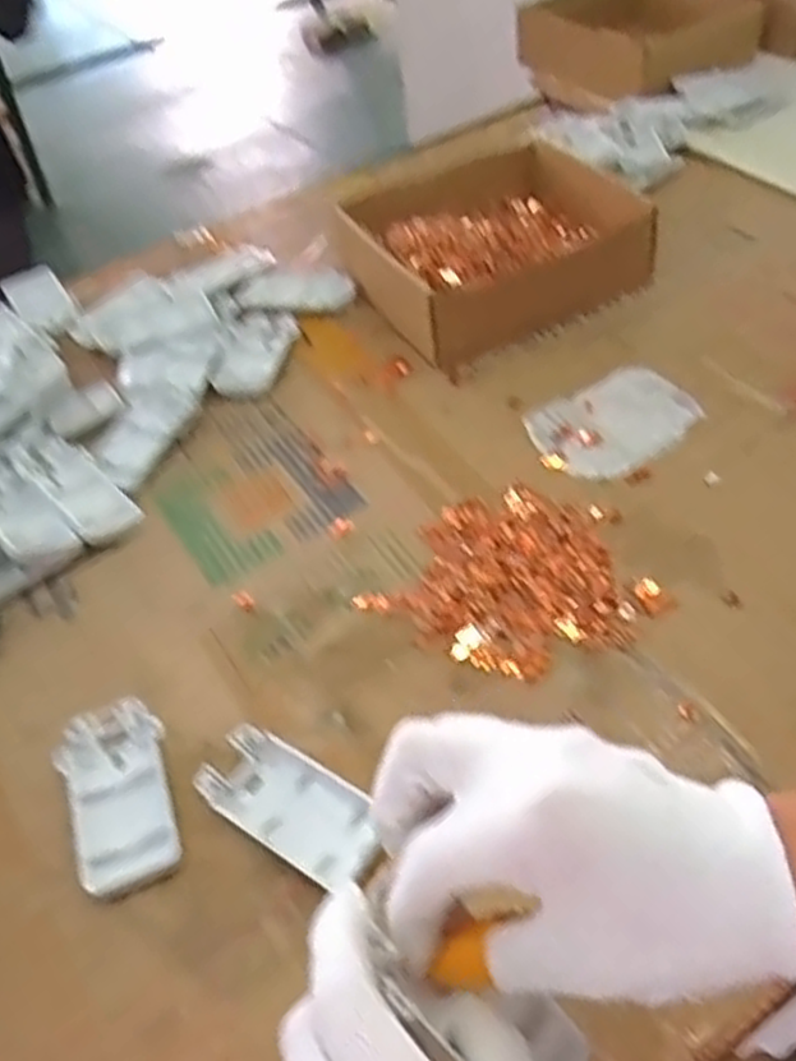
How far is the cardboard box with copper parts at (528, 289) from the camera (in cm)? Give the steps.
Opposite edges: (381, 314), (641, 194)
Actual size ≈ 23.9 cm
Size in the image = √((641 - 381)² + (314 - 194)²) = 286 px
Focal length ≈ 930 px
Depth = focal length × actual size / size in the image = 930 × 23.9 / 286 = 77.7 cm
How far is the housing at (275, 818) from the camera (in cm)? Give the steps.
Opposite edges: (203, 763), (361, 876)
Actual size ≈ 9.7 cm
Size in the image = √((361 - 203)² + (876 - 763)²) = 194 px
Depth = focal length × actual size / size in the image = 930 × 9.7 / 194 = 46.5 cm
